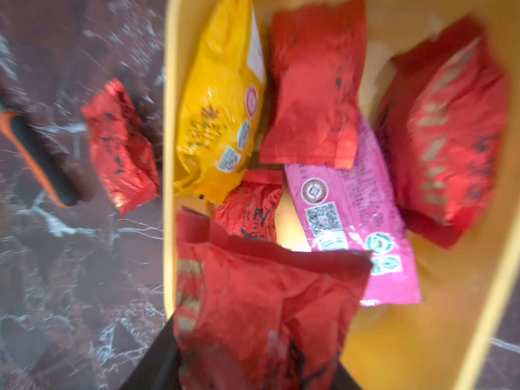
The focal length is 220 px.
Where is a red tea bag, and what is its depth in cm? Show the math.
Location: (246, 213)
Edge pixels: (224, 199), (276, 206)
Span in pixels = sqrt((276 - 224)**2 + (206 - 199)**2) = 52 px
Physical span ~ 3.7 cm
Depth = focal length * physical span / span in pixels = 220 * 3.7 / 52 = 15.7 cm
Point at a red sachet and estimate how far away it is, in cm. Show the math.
Location: (121, 151)
Edge pixels: (95, 97), (145, 202)
Span in pixels = sqrt((145 - 95)**2 + (202 - 97)**2) = 116 px
Physical span ~ 9.6 cm
Depth = focal length * physical span / span in pixels = 220 * 9.6 / 116 = 18.2 cm
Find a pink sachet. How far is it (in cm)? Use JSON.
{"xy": [347, 211], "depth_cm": 12.8}
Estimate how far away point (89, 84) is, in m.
0.208
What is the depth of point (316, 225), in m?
0.134
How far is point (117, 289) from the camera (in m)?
0.247
